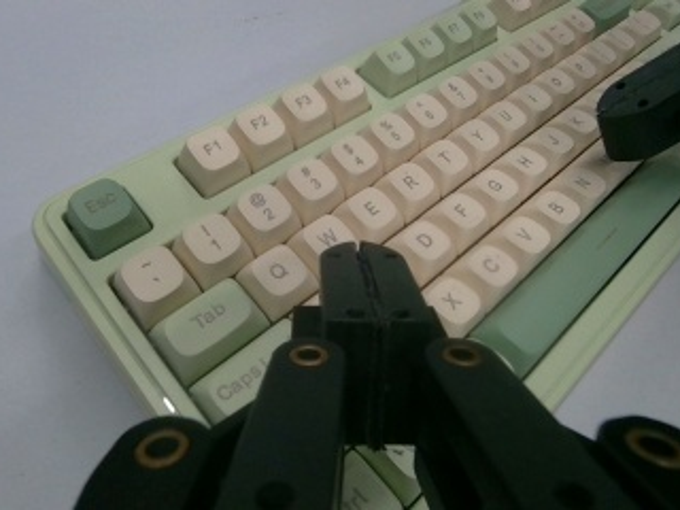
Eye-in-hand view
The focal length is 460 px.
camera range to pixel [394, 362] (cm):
7.5
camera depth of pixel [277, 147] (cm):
15.4
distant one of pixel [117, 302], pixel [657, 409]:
pixel [657, 409]
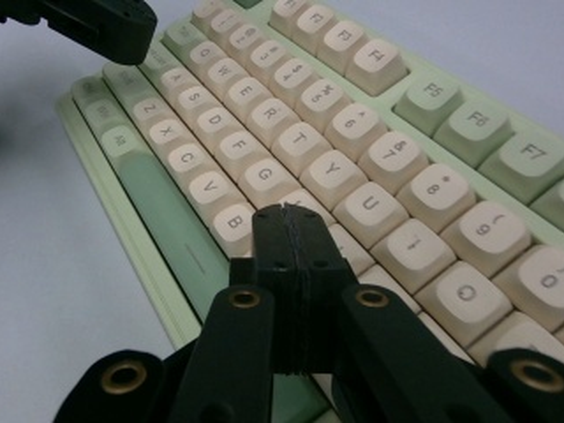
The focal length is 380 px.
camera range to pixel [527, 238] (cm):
11.3
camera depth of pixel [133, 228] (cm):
14.2
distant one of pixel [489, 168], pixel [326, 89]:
pixel [326, 89]
